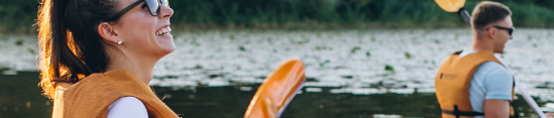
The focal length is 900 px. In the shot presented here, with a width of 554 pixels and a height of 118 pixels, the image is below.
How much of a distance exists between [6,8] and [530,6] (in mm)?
21995

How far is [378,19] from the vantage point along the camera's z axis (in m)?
31.6

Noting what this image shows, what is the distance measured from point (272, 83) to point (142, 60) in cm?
40

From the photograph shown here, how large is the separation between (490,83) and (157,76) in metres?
6.85

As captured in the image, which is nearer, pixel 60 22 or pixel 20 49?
pixel 60 22

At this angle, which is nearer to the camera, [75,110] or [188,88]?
[75,110]

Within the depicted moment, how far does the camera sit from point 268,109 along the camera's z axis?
158 centimetres

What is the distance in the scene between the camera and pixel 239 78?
36.7 ft

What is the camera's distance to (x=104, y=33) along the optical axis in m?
1.85

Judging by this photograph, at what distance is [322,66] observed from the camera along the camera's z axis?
13.2 m

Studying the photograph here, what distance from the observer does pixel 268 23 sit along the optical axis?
89.5 feet

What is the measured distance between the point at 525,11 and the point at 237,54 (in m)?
22.5

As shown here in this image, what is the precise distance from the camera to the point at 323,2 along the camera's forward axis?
27997mm

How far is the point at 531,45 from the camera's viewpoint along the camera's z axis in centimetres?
1934

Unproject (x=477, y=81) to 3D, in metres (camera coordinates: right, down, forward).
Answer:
(1.17, 0.13, 5.14)

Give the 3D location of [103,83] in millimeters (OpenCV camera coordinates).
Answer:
(-328, 46, 1747)

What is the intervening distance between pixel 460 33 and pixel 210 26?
728cm

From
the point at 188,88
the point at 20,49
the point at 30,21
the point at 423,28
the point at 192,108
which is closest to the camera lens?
the point at 192,108

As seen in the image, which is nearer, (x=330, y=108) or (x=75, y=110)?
(x=75, y=110)

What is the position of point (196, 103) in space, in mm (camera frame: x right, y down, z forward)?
(-757, 420, 8585)

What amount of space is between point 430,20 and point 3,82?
2143 centimetres

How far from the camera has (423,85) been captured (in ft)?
34.9

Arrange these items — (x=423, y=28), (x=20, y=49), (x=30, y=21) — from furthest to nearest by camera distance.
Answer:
1. (x=423, y=28)
2. (x=30, y=21)
3. (x=20, y=49)
